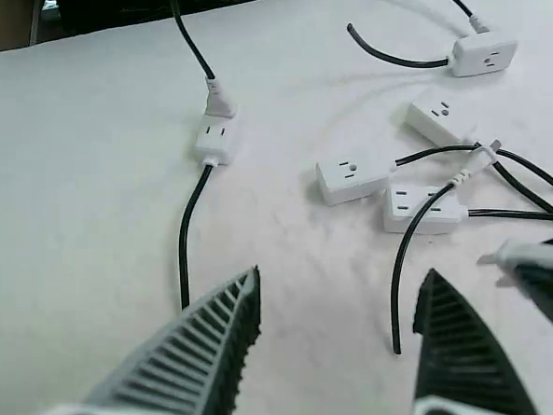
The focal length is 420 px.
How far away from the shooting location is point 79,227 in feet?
1.054

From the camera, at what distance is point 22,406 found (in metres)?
0.259

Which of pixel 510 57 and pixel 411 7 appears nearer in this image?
pixel 510 57

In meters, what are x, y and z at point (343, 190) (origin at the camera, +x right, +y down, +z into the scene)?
(0.049, -0.012, 0.304)

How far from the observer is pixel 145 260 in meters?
0.302

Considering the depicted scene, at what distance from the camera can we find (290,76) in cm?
38.8

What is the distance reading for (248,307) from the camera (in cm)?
11.2

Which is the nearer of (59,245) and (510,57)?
(59,245)

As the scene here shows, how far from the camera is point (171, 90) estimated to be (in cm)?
39.0

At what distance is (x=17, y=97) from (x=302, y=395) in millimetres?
368

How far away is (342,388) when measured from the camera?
249mm

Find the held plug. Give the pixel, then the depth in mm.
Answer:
(525, 255), 149 mm

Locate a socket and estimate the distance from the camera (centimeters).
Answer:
(214, 133), 33.3 centimeters

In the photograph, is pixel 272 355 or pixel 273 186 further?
pixel 273 186

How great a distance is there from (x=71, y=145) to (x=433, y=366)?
1.168 ft

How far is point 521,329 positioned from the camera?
0.258 m

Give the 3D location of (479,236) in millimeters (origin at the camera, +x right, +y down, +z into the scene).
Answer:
(141, 20, 291)

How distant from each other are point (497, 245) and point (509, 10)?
262 millimetres

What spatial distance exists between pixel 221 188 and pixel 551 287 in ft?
0.777
